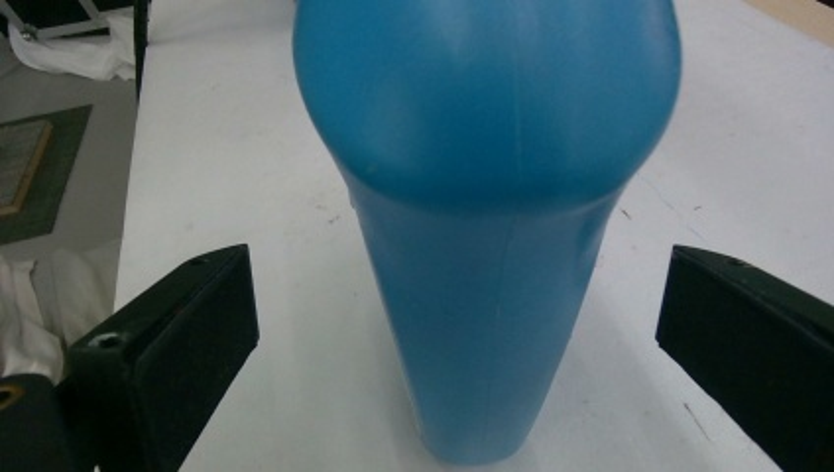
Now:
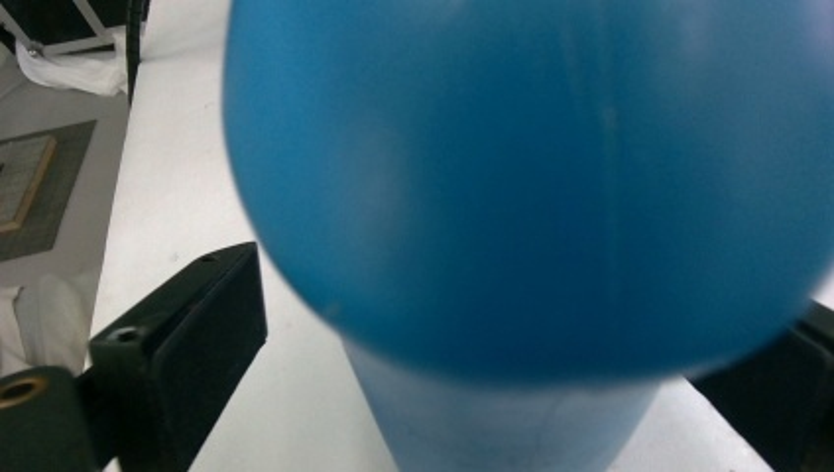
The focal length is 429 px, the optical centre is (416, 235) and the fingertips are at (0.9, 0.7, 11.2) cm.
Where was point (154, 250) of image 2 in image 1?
[171, 220]
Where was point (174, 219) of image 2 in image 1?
[188, 192]
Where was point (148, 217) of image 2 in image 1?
[163, 189]
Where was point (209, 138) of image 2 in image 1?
[218, 118]
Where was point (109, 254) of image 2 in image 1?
[128, 222]
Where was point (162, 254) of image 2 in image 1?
[178, 224]
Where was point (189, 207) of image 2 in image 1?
[202, 181]
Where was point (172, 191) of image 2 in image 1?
[184, 167]
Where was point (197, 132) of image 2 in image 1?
[205, 113]
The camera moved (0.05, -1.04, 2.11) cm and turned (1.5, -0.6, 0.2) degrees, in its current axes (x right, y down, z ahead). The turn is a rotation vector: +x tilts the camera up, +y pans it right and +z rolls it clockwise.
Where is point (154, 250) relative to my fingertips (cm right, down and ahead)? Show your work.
Same point in image 1: (171, 220)
Lens distortion: small
With the camera's turn undone = (171, 220) rotated by (-1.5, 0.6, -0.2) degrees = (177, 232)
Parallax in x = 177 - 154 = 23 px
Pixels from centre = 177 - 416 = -239 px
Depth = (focal length * move right - pixels from centre * move ahead) / parallax = (429 * 0.05 - (-239) * 2.11) / 23 = (21.45 - (-504.29)) / 23 = 525.74 / 23 = 22.9 cm
Right of the camera = (x - centre x) * depth / focal length = (154 - 416) * 22.9 / 429 = -14.0 cm
Down from the camera = (y - centre y) * depth / focal length = (250 - 235) * 22.9 / 429 = 0.8 cm
Offset = (right, down, depth) - fingertips = (-14.0, 0.8, 22.9) - (0.9, 0.7, 11.2) = (-14.9, 0.1, 11.7) cm
Would closing now pinch that exact spot? no
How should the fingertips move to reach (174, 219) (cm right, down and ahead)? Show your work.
Same point in image 1: (188, 192)
Lens distortion: small
With the camera's turn undone = (188, 192) rotated by (-1.5, 0.6, -0.2) degrees = (194, 204)
Parallax in x = 194 - 174 = 20 px
Pixels from centre = 194 - 416 = -222 px
Depth = (focal length * move right - pixels from centre * move ahead) / parallax = (429 * 0.05 - (-222) * 2.11) / 20 = (21.45 - (-468.42)) / 20 = 489.87 / 20 = 24.5 cm
Right of the camera = (x - centre x) * depth / focal length = (174 - 416) * 24.5 / 429 = -13.8 cm
Down from the camera = (y - centre y) * depth / focal length = (219 - 235) * 24.5 / 429 = -0.9 cm
Offset = (right, down, depth) - fingertips = (-13.8, -0.9, 24.5) - (0.9, 0.7, 11.2) = (-14.7, -1.6, 13.3) cm
Would closing now pinch that exact spot? no
